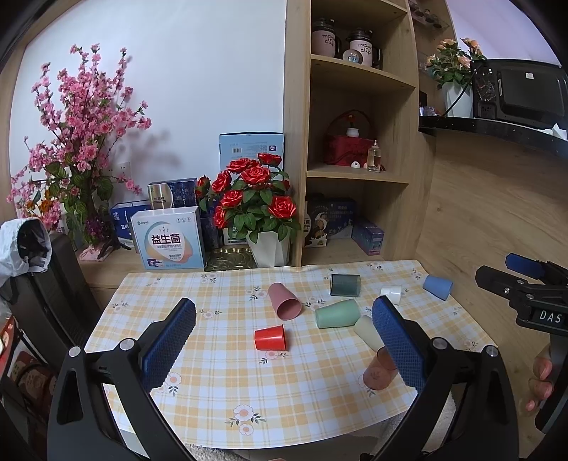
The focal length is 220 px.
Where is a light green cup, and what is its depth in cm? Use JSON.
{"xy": [344, 312], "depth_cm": 51.2}
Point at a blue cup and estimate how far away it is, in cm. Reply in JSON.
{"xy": [440, 287], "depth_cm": 59.7}
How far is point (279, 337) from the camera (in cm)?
44.2
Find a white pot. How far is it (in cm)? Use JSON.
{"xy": [269, 251], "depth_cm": 74.8}
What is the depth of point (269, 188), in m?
0.614
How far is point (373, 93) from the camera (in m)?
0.773
